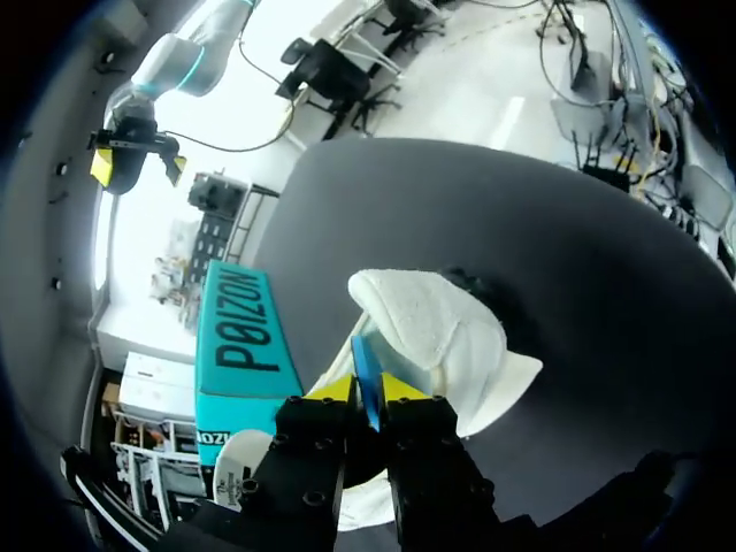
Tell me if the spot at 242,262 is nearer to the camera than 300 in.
yes
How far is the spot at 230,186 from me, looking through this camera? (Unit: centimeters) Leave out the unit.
204.9
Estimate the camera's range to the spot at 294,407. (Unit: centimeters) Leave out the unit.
8.4
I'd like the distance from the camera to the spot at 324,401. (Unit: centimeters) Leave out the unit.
9.0
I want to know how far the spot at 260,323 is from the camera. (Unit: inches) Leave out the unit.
16.7
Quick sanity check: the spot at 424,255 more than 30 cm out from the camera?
no
